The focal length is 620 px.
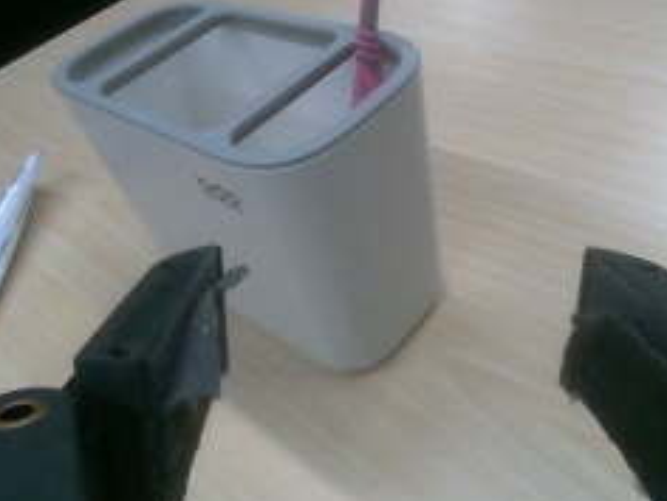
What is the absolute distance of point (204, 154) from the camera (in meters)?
0.187

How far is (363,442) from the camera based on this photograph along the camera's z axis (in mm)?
229

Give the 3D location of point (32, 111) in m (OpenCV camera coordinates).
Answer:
(-0.234, -0.108, 0.480)

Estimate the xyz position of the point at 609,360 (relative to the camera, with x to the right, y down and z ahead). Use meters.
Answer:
(0.040, 0.016, 0.087)

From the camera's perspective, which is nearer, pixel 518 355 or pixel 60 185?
pixel 518 355

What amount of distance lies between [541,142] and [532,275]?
98mm

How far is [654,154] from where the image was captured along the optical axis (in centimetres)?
30.6

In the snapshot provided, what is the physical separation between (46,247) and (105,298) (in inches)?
2.70

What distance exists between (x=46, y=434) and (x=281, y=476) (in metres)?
0.178

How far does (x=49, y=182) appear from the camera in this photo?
0.400m

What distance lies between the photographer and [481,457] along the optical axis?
0.215 meters

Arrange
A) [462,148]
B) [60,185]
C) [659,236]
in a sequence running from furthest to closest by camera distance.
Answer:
[60,185]
[462,148]
[659,236]

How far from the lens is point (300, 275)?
8.21 inches

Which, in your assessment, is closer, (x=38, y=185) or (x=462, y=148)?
(x=462, y=148)

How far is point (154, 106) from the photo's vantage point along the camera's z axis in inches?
10.16

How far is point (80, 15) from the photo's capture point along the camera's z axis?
76.2 centimetres

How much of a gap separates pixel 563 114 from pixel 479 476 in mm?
219

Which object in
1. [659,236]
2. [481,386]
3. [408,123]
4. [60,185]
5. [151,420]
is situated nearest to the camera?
[151,420]

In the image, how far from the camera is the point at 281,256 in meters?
0.204

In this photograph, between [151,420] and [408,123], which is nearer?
[151,420]

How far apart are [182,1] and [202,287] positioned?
22.0cm

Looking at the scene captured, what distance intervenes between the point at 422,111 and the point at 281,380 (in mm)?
124

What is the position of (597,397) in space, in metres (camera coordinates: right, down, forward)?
(0.039, 0.022, 0.091)
